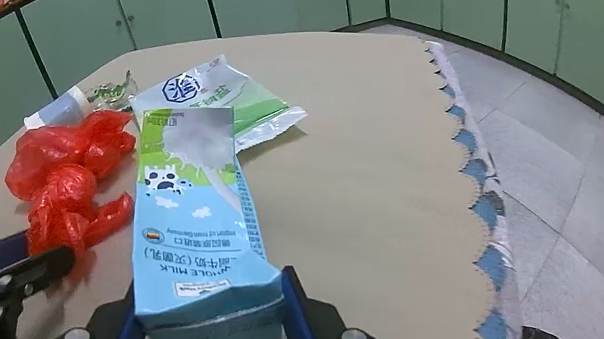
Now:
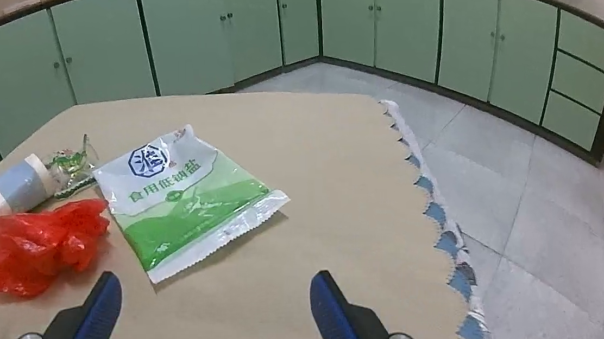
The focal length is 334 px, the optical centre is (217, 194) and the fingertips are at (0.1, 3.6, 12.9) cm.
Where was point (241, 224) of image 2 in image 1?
[256, 136]
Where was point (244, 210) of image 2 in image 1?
[261, 123]
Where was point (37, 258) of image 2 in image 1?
[60, 164]
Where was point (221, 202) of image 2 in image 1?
[242, 119]
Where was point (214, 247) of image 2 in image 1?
[226, 155]
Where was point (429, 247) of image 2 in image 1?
[455, 172]
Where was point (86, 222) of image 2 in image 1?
[109, 135]
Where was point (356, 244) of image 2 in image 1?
[373, 162]
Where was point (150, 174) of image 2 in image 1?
[182, 100]
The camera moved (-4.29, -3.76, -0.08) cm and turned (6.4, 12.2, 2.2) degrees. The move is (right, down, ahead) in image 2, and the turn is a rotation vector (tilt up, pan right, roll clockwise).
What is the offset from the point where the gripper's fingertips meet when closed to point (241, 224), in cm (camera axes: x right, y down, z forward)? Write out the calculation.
Same point in image 1: (256, 136)
Lens distortion: small
Without the rotation = (256, 136) rotated by (-6.4, -12.2, -2.2) degrees = (183, 174)
Parallax in x = 183 - 241 = -58 px
Pixels from centre = 183 - 217 = -34 px
Depth = (focal length * move right - pixels from centre * move ahead) / parallax = (334 * (-4.29) - (-34) * (-0.08)) / (-58) = (-1432.86 - 2.72) / (-58) = -1435.58 / (-58) = 24.8 cm
Right of the camera = (x - centre x) * depth / focal length = (241 - 217) * 24.8 / 334 = 1.8 cm
Down from the camera = (y - centre y) * depth / focal length = (224 - 194) * 24.8 / 334 = 2.2 cm
Offset = (right, down, depth) - fingertips = (1.8, 2.2, 24.8) - (0.1, 3.6, 12.9) = (1.7, -1.4, 11.9) cm
If I closed now, would that point be between the fingertips? no
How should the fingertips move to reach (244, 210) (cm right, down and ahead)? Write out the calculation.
Same point in image 1: (261, 123)
Lens distortion: small
Without the rotation = (261, 123) rotated by (-6.4, -12.2, -2.2) degrees = (187, 161)
Parallax in x = 187 - 244 = -57 px
Pixels from centre = 187 - 217 = -30 px
Depth = (focal length * move right - pixels from centre * move ahead) / parallax = (334 * (-4.29) - (-30) * (-0.08)) / (-57) = (-1432.86 - 2.4) / (-57) = -1435.26 / (-57) = 25.2 cm
Right of the camera = (x - centre x) * depth / focal length = (244 - 217) * 25.2 / 334 = 2.0 cm
Down from the camera = (y - centre y) * depth / focal length = (210 - 194) * 25.2 / 334 = 1.2 cm
Offset = (right, down, depth) - fingertips = (2.0, 1.2, 25.2) - (0.1, 3.6, 12.9) = (1.9, -2.4, 12.3) cm
If I closed now, would that point be between the fingertips? no
